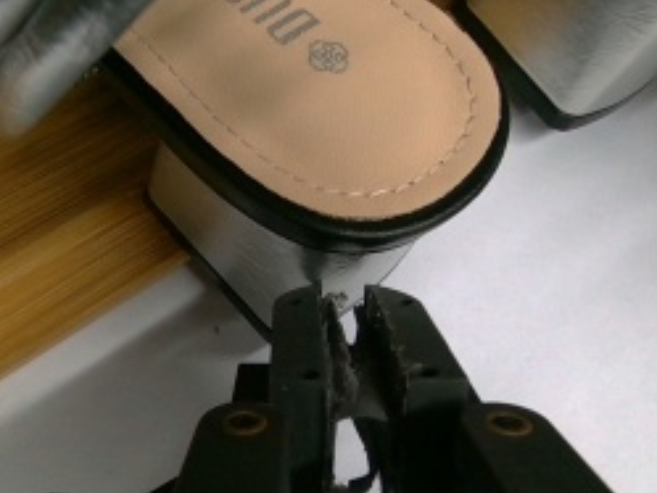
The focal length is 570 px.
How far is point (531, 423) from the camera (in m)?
0.070
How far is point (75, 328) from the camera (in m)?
0.126
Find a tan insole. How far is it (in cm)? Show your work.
Location: (331, 83)
Endpoints: (175, 105), (500, 105)
Span in pixels = 500 - 175 = 325 px
Actual span ~ 5.3 cm
Depth = focal length * actual span / span in pixels = 570 * 5.3 / 325 = 9.3 cm
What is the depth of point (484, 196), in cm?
16.3
